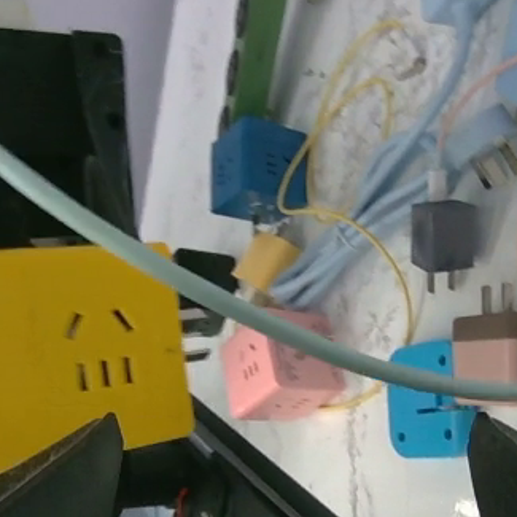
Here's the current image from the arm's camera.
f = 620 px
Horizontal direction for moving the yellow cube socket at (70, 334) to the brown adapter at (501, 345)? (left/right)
right

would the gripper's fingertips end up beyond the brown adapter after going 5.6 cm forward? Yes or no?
No

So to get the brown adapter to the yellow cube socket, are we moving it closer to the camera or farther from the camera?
closer

